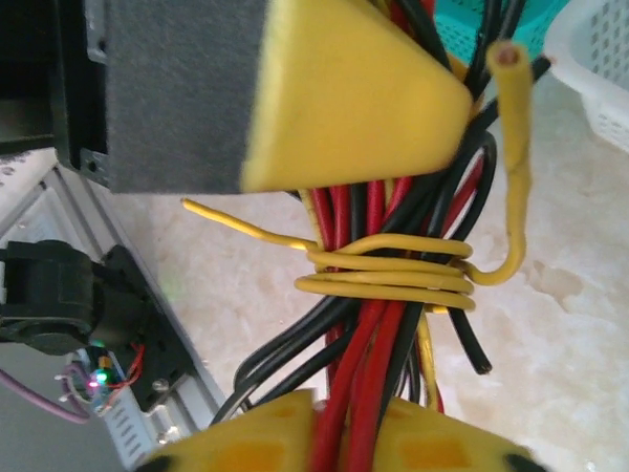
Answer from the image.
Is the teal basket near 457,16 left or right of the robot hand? right
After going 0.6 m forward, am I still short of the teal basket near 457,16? no
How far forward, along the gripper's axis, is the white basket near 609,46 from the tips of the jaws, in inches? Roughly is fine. 10 in
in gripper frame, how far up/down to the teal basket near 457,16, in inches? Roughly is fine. up: 4 in
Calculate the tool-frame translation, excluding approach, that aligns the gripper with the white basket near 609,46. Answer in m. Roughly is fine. right: 0.20 m / up: 0.08 m
